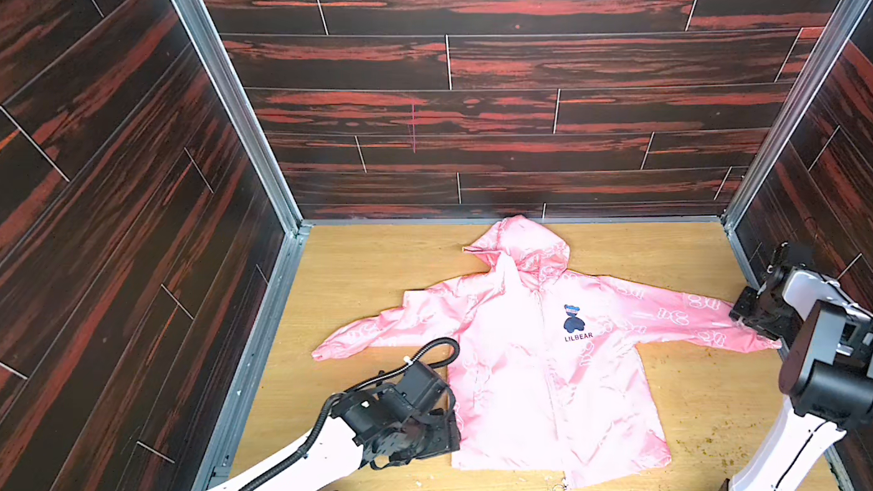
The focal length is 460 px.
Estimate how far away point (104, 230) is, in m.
0.66
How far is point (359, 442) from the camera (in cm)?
54.2
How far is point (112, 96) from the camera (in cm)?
66.7
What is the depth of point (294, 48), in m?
0.89
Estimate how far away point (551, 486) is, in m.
0.82
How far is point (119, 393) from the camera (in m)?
0.69
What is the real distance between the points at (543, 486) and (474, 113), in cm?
75.7
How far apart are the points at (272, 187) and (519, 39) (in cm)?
70.0
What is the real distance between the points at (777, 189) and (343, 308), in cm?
105.4
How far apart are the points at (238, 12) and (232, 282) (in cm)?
52.9
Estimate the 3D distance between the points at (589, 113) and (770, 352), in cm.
64.5
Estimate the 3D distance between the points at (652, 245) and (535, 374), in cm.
48.4
